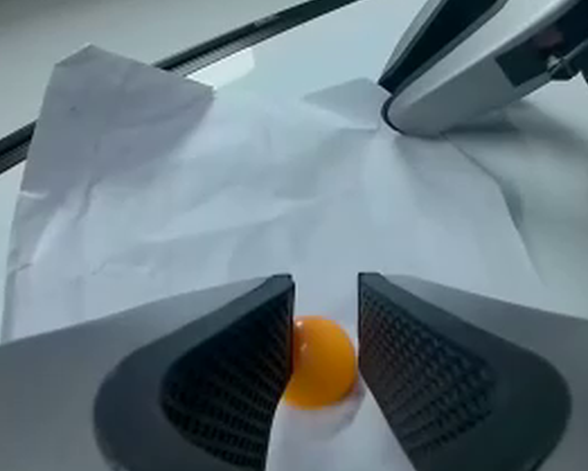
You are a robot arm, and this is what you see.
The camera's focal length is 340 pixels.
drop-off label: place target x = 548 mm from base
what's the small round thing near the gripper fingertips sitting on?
It's sitting on the creased sheet of paper.

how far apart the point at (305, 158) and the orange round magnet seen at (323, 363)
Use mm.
About 86 mm

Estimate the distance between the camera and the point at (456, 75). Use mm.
About 118 mm

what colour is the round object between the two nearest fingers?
Orange

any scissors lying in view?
No, none visible.

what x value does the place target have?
548 mm

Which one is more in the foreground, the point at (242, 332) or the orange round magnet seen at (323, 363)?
The point at (242, 332)

